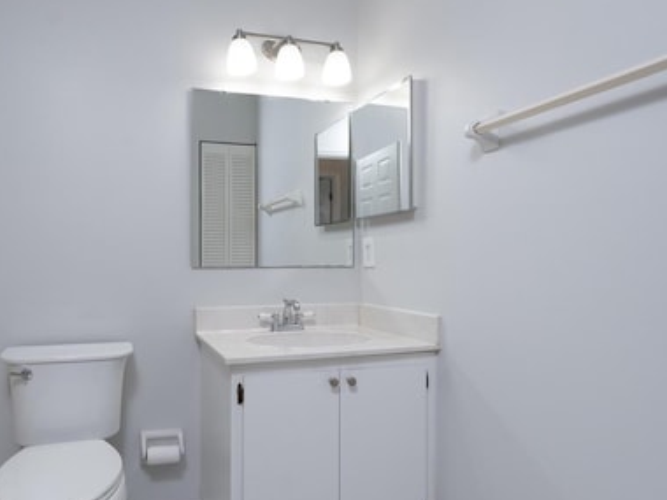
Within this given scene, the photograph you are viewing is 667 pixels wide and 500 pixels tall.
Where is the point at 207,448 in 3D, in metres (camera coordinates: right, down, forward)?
(-0.49, 0.76, 1.81)

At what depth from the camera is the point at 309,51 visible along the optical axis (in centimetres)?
227

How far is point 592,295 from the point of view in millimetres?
1248

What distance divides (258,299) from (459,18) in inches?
50.5

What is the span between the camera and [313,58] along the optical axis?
2279mm

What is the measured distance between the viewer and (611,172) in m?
1.21

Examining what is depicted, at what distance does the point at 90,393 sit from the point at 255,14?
1.69 m

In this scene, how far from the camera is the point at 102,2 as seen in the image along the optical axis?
1.88 m

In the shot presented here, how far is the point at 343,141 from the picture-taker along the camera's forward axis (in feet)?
7.44

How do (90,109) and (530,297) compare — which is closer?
(530,297)

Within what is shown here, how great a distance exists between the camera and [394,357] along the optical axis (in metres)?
1.68

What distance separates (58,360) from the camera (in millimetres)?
1561

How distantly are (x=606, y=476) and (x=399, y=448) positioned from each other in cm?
65

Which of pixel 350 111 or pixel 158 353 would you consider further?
pixel 350 111

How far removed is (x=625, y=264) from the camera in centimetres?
118

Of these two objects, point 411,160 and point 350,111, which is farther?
point 350,111

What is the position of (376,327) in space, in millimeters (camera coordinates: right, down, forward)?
(170, 332, 2113)

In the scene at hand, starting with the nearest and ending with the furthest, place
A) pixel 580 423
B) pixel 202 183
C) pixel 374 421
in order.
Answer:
pixel 580 423, pixel 374 421, pixel 202 183

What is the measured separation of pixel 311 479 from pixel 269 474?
0.14m

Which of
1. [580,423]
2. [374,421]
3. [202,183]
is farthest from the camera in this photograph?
[202,183]

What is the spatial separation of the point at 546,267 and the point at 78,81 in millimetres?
1767

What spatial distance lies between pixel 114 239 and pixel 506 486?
160 cm

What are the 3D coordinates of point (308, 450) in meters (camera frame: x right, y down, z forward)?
(-0.09, 0.64, 1.55)
